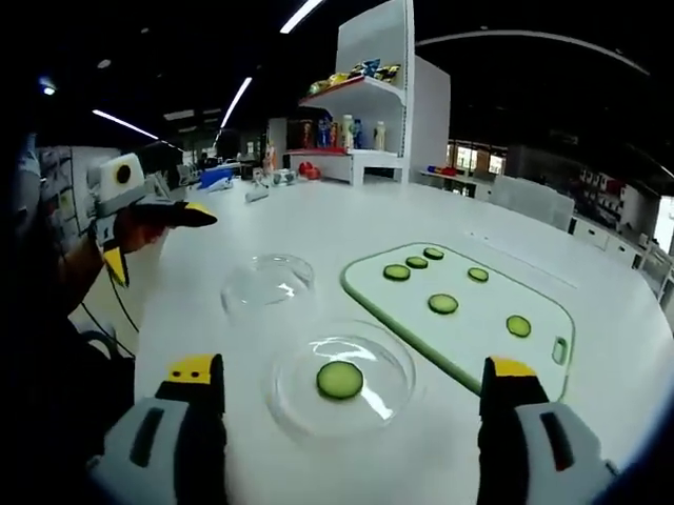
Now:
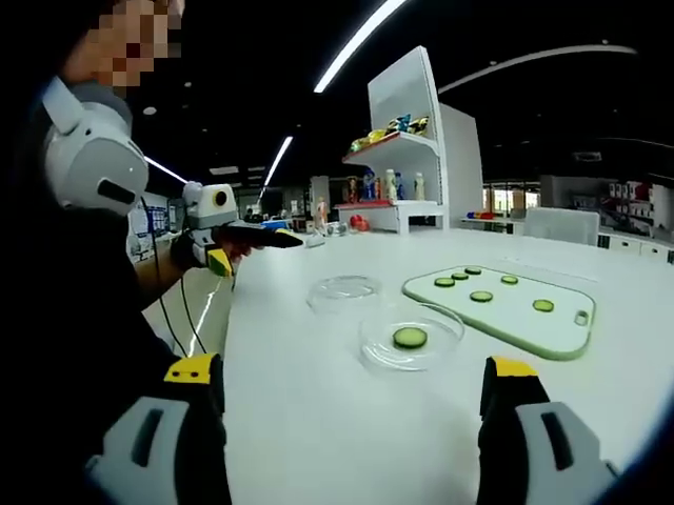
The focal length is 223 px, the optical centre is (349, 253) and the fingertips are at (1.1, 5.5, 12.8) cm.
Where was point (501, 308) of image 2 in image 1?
[468, 329]
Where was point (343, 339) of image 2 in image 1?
[259, 368]
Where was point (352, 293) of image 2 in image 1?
[279, 287]
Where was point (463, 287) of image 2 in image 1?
[420, 284]
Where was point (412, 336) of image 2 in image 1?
[342, 378]
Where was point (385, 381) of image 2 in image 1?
[304, 452]
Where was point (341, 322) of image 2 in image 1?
[260, 335]
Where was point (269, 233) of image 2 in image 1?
[181, 209]
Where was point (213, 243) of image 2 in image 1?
[112, 238]
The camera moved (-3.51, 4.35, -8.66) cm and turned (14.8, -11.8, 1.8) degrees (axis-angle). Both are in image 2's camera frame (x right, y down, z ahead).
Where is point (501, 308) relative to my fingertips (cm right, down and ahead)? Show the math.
Match in image 1: (468, 329)
Lens distortion: noticeable, but triangulation still works here
With the camera's turn undone = (468, 329) rotated by (-14.8, 11.8, -1.8) degrees = (565, 416)
Disparity in y = 416 − 308 = 108 px
Pixels from centre = 416 − 253 = 163 px
Depth = (focal length × move down − pixels from centre × move ahead) ÷ disparity = (223 × 4.35 − 163 × (-8.66)) ÷ 108 = (970.05 − (-1411.58)) ÷ 108 = 2381.63 ÷ 108 = 22.1 cm
Right of the camera ≈ 18.7 cm
Down from the camera ≈ 6.8 cm
Offset = (right, down, depth) − fingertips = (18.7, 6.8, 22.1) − (1.1, 5.5, 12.8) = (17.6, 1.3, 9.3) cm
If I closed now, would that point be between the fingertips? no
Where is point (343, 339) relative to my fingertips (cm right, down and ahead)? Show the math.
Match in image 1: (259, 368)
Lens distortion: too large to triangulate
Depth ≈ 21.2 cm
Right of the camera ≈ -0.6 cm
Down from the camera ≈ 8.7 cm
Offset = (right, down, depth) − fingertips = (-0.6, 8.7, 21.2) − (1.1, 5.5, 12.8) = (-1.7, 3.2, 8.4) cm
If I closed now, would that point be between the fingertips? no
